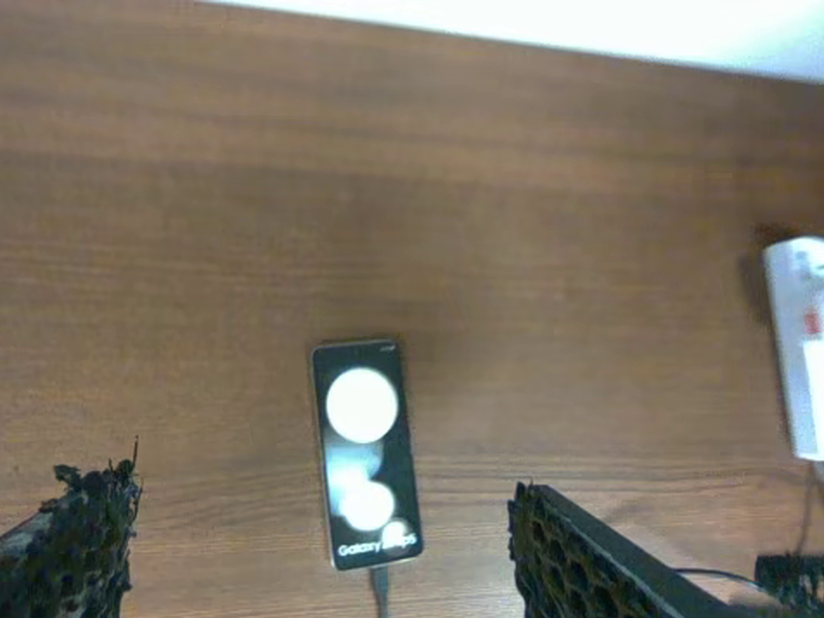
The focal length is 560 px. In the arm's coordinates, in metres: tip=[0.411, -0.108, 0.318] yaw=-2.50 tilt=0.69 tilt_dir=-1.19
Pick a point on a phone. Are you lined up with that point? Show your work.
Phone: at (376, 537)
Spot straight below the gripper: (235, 449)
Error right in the image ~ 0.106 m
Error up in the image ~ -0.063 m
Image right, in the arm's axes = (cos(yaw), sin(yaw)) = (cos(-2.50), sin(-2.50)) = (-0.801, -0.598)
Image up, in the arm's axes = (-sin(yaw), cos(yaw)) = (0.598, -0.801)
Move = error right * image right + error up * image up = 0.106 * (-0.801, -0.598) + (-0.063) * (0.598, -0.801) = (-0.123, -0.013) m
Goal = tip + move = (0.411, -0.108) + (-0.123, -0.013) = (0.288, -0.121) m
Length of the move = sqrt((-0.123)**2 + (-0.013)**2) = 0.124 m
Lined up (within 0.02 m)? 0.124 >= 0.02, so no
